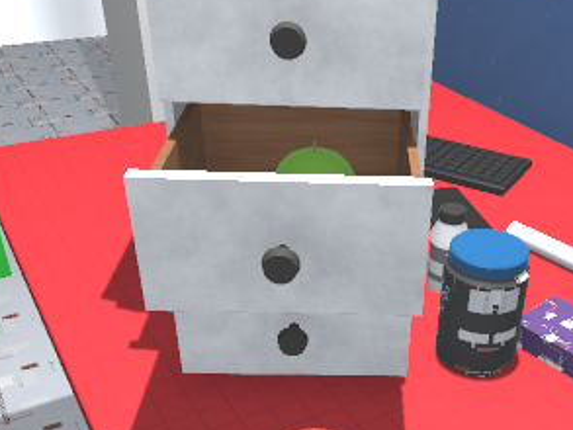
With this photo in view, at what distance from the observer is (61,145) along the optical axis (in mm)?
1244

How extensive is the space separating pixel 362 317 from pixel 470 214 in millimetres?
392

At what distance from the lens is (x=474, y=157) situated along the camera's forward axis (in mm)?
1149

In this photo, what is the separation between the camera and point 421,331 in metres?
0.770

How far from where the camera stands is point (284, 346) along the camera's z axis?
649 mm

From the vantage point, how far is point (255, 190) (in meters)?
0.529

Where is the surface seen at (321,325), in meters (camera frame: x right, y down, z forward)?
(0.032, 0.101, 0.669)

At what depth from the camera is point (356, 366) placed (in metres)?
0.688

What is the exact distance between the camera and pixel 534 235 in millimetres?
905

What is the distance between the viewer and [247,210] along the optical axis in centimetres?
53.6

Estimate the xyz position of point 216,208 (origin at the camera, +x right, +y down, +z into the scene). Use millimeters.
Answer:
(-49, -4, 538)

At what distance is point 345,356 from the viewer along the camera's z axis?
2.244 ft

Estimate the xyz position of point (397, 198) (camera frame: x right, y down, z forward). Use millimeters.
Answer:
(79, -12, 522)
